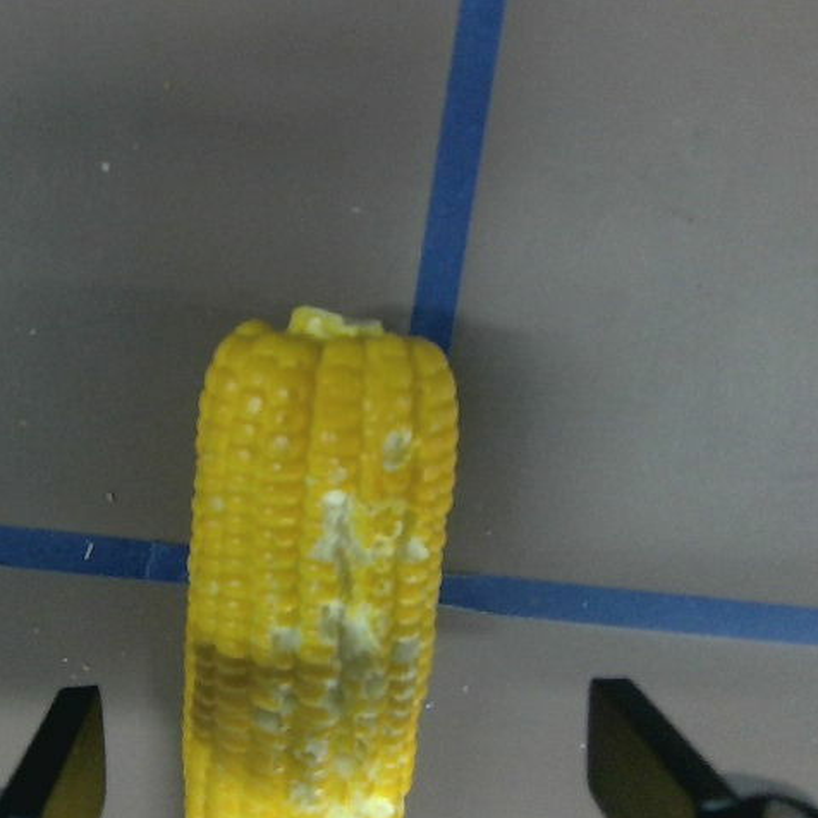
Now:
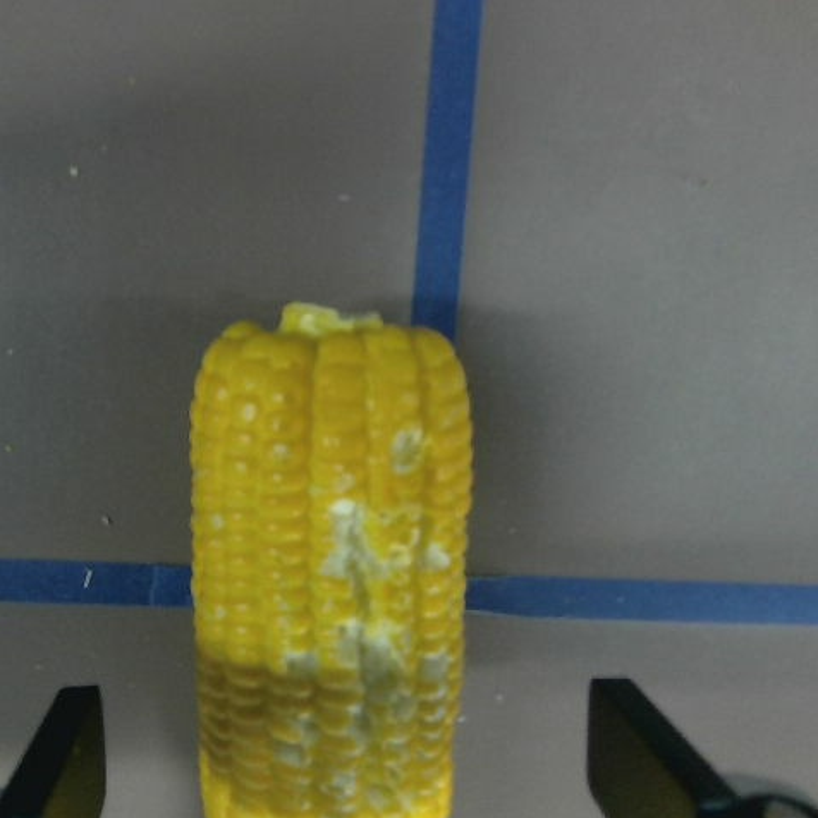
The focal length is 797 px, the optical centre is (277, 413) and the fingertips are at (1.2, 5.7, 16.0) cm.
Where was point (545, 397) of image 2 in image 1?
[529, 410]
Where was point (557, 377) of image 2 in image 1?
[541, 391]
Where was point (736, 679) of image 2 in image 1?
[687, 684]
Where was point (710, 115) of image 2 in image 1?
[704, 157]
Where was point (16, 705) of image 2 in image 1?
[12, 663]
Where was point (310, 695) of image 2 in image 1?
[291, 668]
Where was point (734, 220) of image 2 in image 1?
[717, 258]
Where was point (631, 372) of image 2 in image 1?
[611, 392]
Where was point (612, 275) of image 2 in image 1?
[600, 301]
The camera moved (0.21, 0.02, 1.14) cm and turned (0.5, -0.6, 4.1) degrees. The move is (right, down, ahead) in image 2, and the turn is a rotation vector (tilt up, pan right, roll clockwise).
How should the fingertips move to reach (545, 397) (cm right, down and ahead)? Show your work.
Same point in image 1: (529, 410)
Lens distortion: small
Corrected for the turn = (529, 410) rotated by (-0.5, 0.6, -4.1) degrees = (538, 399)
Shift in x = 538 - 545 = -7 px, too small to triangulate
Depth ≈ 17.5 cm
Right of the camera = (x - centre x) · depth / focal length = (545 - 277) · 17.5 / 797 = 5.9 cm
Down from the camera = (y - centre y) · depth / focal length = (397 - 413) · 17.5 / 797 = -0.4 cm
From the fingertips = (right, down, depth) - fingertips = (5.9, -0.4, 17.5) - (1.2, 5.7, 16.0) = (4.7, -6.1, 1.5) cm
Is that point where the fingertips would close? no
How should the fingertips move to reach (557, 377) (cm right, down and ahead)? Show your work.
Same point in image 1: (541, 391)
Lens distortion: small
Corrected for the turn = (541, 391) rotated by (-0.5, 0.6, -4.1) degrees = (548, 379)
Shift in x = 548 - 557 = -9 px, too small to triangulate
Depth ≈ 17.4 cm
Right of the camera = (x - centre x) · depth / focal length = (557 - 277) · 17.4 / 797 = 6.1 cm
Down from the camera = (y - centre y) · depth / focal length = (377 - 413) · 17.4 / 797 = -0.8 cm
From the fingertips = (right, down, depth) - fingertips = (6.1, -0.8, 17.4) - (1.2, 5.7, 16.0) = (4.9, -6.5, 1.4) cm
Is that point where the fingertips would close? no
